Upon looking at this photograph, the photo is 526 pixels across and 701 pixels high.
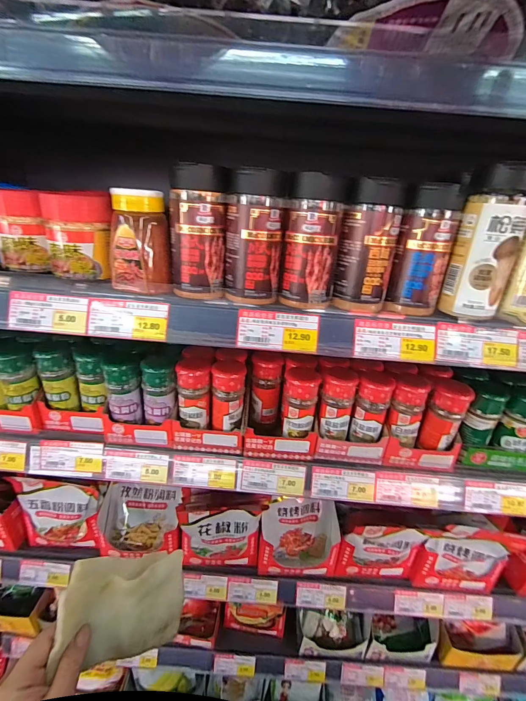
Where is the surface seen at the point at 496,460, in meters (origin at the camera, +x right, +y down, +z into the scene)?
(0.291, 0.137, 0.419)

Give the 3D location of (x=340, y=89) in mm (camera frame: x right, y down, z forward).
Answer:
(70, -237, 307)

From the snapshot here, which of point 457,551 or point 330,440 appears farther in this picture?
point 457,551

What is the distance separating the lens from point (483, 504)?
425 millimetres

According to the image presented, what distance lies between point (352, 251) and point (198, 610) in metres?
0.757

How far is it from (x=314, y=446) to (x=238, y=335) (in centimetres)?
18.2

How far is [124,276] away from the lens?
0.339 m

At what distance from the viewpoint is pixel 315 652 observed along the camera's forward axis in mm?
649

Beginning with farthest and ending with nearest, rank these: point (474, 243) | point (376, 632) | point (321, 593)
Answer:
1. point (376, 632)
2. point (321, 593)
3. point (474, 243)

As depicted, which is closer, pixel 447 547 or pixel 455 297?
pixel 455 297

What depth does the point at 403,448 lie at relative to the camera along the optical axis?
16.22 inches

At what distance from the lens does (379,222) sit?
0.313m

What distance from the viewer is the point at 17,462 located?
0.428 meters

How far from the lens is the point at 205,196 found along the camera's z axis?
315 mm

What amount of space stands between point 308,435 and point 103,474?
0.262 meters

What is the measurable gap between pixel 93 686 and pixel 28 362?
0.814 metres

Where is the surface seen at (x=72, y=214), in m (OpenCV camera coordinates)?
(-0.191, -0.136, 0.338)

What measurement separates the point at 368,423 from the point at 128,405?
0.965 ft

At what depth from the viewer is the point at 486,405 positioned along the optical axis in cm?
40.4

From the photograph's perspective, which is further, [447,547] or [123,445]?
[447,547]

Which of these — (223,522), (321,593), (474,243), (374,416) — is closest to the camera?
(474,243)

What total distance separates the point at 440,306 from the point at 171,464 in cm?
36.0

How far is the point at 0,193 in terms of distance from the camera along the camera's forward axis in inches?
13.43
